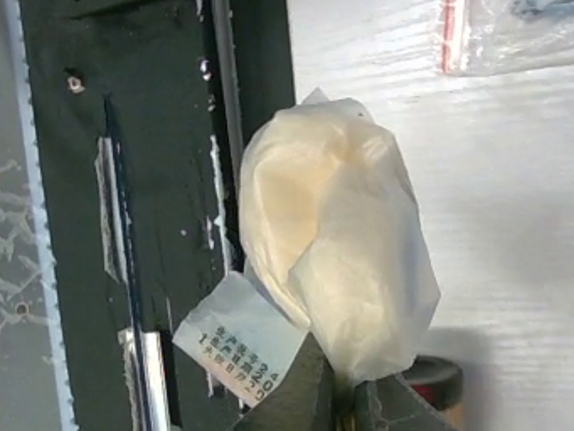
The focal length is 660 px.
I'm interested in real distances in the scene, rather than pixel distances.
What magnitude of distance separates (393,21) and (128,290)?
0.598 ft

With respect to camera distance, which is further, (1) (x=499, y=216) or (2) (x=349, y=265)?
(1) (x=499, y=216)

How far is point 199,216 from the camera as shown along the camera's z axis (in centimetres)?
31.3

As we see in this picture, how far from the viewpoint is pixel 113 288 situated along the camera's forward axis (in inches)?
13.41

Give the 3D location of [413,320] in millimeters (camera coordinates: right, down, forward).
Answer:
(22, 19, 114)

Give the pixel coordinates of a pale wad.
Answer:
(330, 239)

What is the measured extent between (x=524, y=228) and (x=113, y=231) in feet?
0.662

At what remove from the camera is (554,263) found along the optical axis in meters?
0.228

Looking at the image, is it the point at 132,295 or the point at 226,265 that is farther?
the point at 132,295

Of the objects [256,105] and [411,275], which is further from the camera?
[256,105]

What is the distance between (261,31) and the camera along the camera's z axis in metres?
0.294

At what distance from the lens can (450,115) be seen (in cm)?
24.7

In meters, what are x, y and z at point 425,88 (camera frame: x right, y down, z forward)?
(0.053, -0.048, 0.252)

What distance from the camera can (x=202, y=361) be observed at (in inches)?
6.64

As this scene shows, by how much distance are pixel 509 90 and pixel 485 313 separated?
83 mm

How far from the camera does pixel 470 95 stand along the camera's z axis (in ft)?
0.796

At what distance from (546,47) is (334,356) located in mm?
162

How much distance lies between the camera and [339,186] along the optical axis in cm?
13.1
